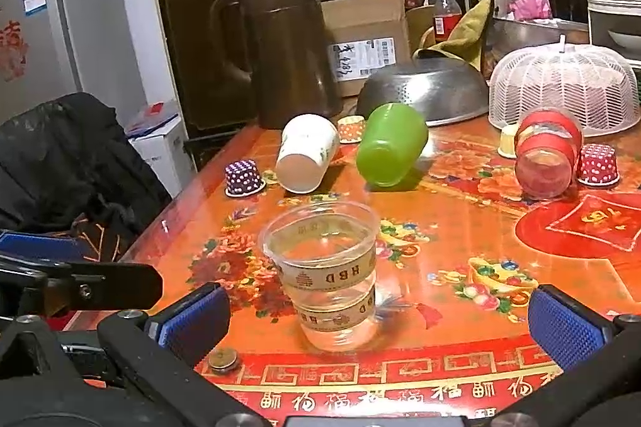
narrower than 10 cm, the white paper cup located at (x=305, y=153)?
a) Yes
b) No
a
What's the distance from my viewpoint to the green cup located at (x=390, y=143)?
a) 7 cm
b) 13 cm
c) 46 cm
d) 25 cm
c
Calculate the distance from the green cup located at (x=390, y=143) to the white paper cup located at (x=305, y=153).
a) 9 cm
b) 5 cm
a
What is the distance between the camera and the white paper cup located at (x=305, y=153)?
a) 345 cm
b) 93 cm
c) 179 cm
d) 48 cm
d
